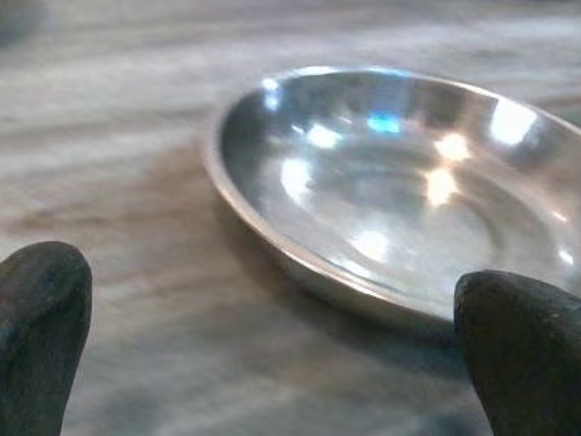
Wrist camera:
Operator: Which of the two, the surface at (x=578, y=100) or the surface at (x=354, y=332), is further from the camera?
Robot: the surface at (x=578, y=100)
Operator: The surface at (x=109, y=201) from the surface at (x=578, y=100), distance? Round it.
Robot: approximately 29 cm
Operator: Is the surface at (x=275, y=224) further back in the scene than the surface at (x=264, y=418)? Write 1 for yes and 0 for no.
Robot: 1
Operator: The surface at (x=109, y=201) or the surface at (x=244, y=73), which one's closer?
Robot: the surface at (x=109, y=201)
